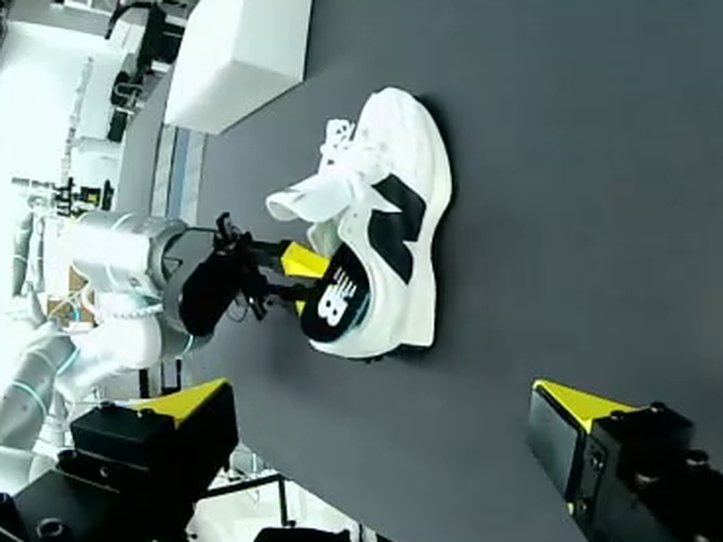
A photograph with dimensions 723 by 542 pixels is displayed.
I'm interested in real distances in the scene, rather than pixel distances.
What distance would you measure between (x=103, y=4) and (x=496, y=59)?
5308mm

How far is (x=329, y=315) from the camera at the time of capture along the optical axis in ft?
1.28

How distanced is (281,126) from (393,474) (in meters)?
0.58

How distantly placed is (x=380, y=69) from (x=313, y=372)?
0.44 m

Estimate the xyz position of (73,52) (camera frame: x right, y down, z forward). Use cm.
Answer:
(-334.4, -238.6, 335.5)

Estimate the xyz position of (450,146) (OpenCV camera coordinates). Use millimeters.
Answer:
(95, -132, 416)

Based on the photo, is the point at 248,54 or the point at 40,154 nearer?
the point at 248,54

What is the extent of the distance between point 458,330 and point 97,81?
464.6cm

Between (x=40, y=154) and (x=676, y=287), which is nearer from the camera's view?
(x=676, y=287)

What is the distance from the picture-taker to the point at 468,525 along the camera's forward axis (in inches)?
14.98

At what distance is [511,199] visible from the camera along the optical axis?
36.3cm

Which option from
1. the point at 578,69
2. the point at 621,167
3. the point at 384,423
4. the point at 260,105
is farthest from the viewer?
the point at 260,105

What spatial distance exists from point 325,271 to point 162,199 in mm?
1200

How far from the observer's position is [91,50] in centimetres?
350.4

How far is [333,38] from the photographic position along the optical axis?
0.59 m

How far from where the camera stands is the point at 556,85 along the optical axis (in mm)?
322

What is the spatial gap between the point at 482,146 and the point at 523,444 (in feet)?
0.97

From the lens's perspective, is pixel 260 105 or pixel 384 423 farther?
pixel 260 105

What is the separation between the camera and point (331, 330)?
1.265 ft

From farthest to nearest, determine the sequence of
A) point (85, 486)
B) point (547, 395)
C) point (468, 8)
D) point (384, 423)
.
point (384, 423)
point (468, 8)
point (547, 395)
point (85, 486)

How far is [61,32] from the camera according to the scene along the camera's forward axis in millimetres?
3172

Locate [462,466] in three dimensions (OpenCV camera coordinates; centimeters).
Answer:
(10.4, 20.9, 39.3)

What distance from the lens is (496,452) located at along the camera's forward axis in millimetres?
365
